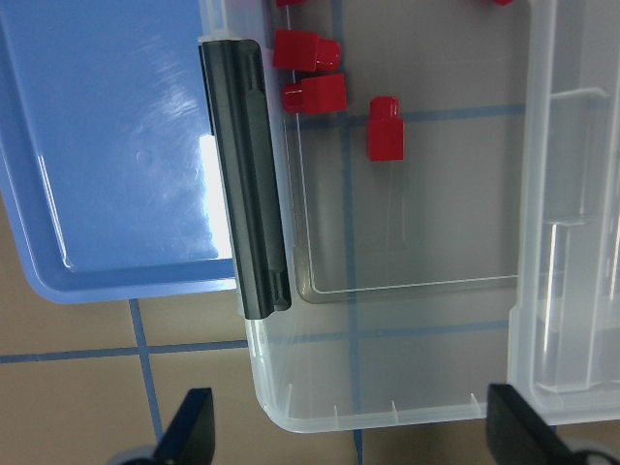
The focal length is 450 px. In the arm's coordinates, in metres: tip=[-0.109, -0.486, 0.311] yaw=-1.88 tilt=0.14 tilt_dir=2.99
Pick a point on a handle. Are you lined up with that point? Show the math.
Handle: at (233, 77)
Where the gripper would land: (319, 214)
Offset right in the picture ≈ -0.052 m
Offset up in the picture ≈ 0.120 m
Picture right, in the arm's axes = (cos(yaw), sin(yaw)) = (cos(-1.88), sin(-1.88)) = (-0.304, -0.953)
Picture up, in the arm's axes = (-sin(yaw), cos(yaw)) = (0.953, -0.304)
Move = offset right × picture right + offset up × picture up = -0.052 × (-0.304, -0.953) + 0.120 × (0.953, -0.304) = (0.130, 0.013) m
New position = tip + move = (-0.109, -0.486) + (0.130, 0.013) = (0.021, -0.473) m
Length of the move = √(0.130² + 0.013²) = 0.131 m
Lined up (within 0.02 m)? 0.131 ≥ 0.02, so no
